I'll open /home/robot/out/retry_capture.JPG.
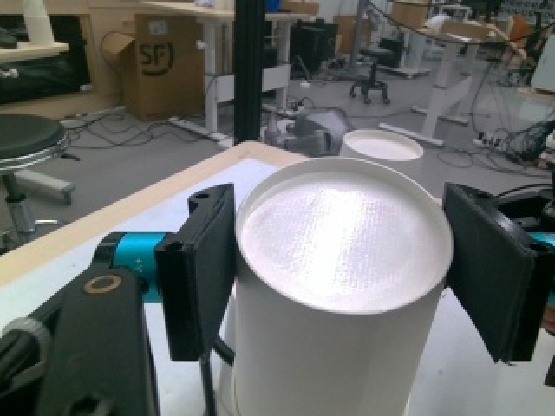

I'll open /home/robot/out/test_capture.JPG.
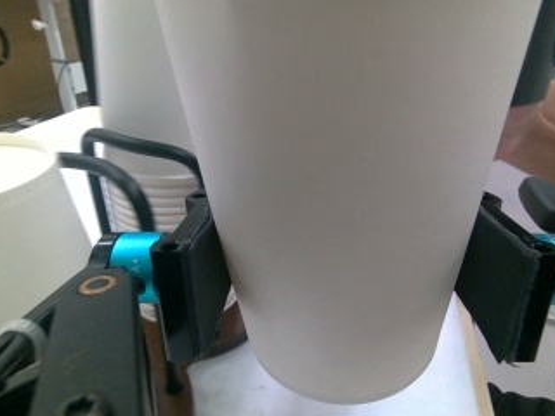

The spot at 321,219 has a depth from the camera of 0.07 meters.
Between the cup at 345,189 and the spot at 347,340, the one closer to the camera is the cup at 345,189.
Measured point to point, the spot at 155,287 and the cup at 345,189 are 0.05 meters apart.
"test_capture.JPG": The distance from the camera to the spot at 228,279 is 0.10 meters.
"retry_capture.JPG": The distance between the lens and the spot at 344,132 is 2.08 meters.
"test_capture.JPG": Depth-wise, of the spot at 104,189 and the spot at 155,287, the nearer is the spot at 155,287.
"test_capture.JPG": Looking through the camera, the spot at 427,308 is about 0.08 meters away.
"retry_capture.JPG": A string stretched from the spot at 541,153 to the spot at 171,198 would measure 2.72 meters.
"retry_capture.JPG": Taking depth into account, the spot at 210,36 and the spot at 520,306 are 2.31 meters apart.
